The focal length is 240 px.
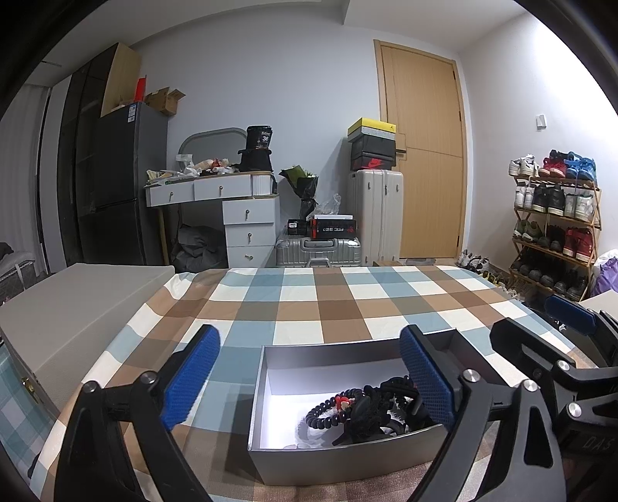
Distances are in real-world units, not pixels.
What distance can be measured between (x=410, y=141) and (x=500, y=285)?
1380 mm

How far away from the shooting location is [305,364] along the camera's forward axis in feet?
0.62

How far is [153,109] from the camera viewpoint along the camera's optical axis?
4.258 ft

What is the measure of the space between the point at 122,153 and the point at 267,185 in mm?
1177

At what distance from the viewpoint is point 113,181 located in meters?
1.27

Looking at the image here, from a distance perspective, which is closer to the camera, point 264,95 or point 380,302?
point 380,302

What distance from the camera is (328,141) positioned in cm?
173.2

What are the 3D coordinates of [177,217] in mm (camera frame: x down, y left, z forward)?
(-410, 1149, 1825)

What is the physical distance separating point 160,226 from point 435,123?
2498 mm

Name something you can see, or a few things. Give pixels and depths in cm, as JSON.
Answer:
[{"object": "jewelry", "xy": [367, 409], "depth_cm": 14.0}, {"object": "grey box", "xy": [348, 463], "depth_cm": 10.3}, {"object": "desk", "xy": [328, 305], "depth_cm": 38.4}]

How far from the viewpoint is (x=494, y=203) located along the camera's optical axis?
1559mm

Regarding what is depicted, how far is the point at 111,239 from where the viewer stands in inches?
55.60

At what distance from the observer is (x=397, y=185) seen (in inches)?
54.02

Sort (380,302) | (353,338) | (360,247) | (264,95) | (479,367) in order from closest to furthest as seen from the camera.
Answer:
(479,367), (353,338), (380,302), (360,247), (264,95)

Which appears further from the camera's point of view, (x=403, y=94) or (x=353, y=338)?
(x=403, y=94)

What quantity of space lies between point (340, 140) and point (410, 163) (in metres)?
0.64

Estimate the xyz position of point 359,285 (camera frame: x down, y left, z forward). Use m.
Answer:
(0.042, -0.096, 0.456)

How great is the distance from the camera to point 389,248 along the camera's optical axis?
1.50 meters
